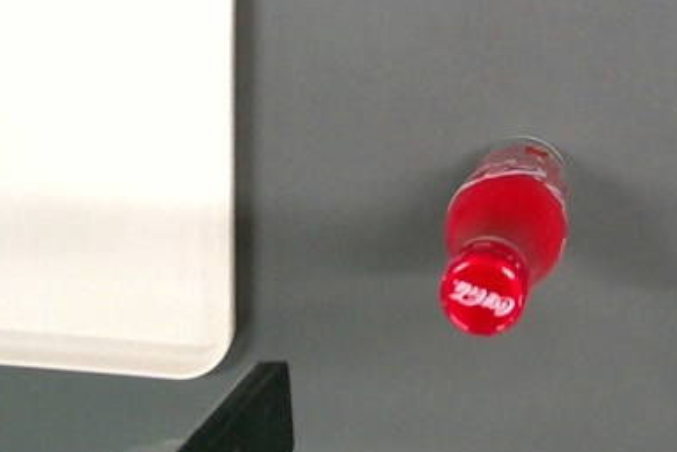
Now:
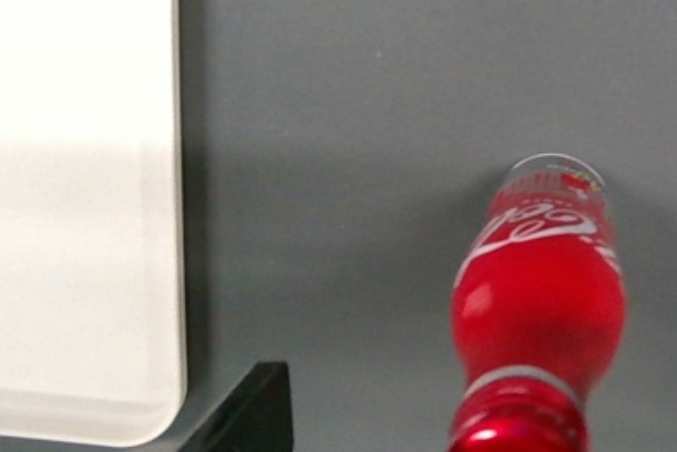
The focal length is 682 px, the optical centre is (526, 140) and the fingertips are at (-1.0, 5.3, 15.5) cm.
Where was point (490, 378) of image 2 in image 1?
[469, 242]
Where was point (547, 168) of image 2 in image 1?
[516, 144]
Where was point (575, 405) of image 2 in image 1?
[525, 264]
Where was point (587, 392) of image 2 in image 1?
[534, 268]
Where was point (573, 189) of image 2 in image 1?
[534, 156]
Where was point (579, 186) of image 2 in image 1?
[539, 154]
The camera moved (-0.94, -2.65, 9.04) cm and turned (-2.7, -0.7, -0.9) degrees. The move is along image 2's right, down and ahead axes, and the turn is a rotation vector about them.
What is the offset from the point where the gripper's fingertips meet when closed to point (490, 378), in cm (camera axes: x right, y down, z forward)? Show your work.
In image 1: (469, 242)
Lens distortion: small
Corrected for the turn = (469, 242) rotated by (2.7, 0.7, 0.9) degrees = (476, 208)
Disparity in y = 208 - 378 = -170 px
Pixels from centre = 208 - 140 = 68 px
Depth = (focal length * move down - pixels from centre * move ahead) / disparity = (682 * (-2.65) - 68 * 9.04) / (-170) = (-1807.3 - 614.72) / (-170) = -2422.02 / (-170) = 14.2 cm
Right of the camera = (x - centre x) * depth / focal length = (490 - 526) * 14.2 / 682 = -0.7 cm
Down from the camera = (y - centre y) * depth / focal length = (378 - 140) * 14.2 / 682 = 5.0 cm
Offset = (right, down, depth) - fingertips = (-0.7, 5.0, 14.2) - (-1.0, 5.3, 15.5) = (0.3, -0.3, -1.3) cm
Would closing now pinch that exact spot? yes
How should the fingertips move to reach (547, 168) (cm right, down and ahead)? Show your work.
In image 1: (516, 144)
Lens distortion: small
Corrected for the turn = (516, 144) rotated by (2.7, 0.7, 0.9) degrees = (525, 112)
Disparity in y = 112 - 168 = -56 px
Pixels from centre = 112 - 140 = -28 px
Depth = (focal length * move down - pixels from centre * move ahead) / disparity = (682 * (-2.65) - (-28) * 9.04) / (-56) = (-1807.3 - (-253.12)) / (-56) = -1554.18 / (-56) = 27.8 cm
Right of the camera = (x - centre x) * depth / focal length = (547 - 526) * 27.8 / 682 = 0.9 cm
Down from the camera = (y - centre y) * depth / focal length = (168 - 140) * 27.8 / 682 = 1.1 cm
Offset = (right, down, depth) - fingertips = (0.9, 1.1, 27.8) - (-1.0, 5.3, 15.5) = (1.9, -4.2, 12.3) cm
Would closing now pinch that exact spot? no
